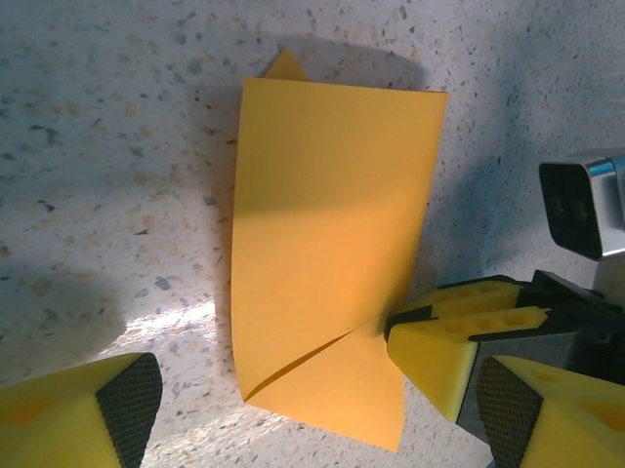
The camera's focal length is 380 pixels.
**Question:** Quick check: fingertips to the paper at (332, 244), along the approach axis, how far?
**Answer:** 0.056 meters

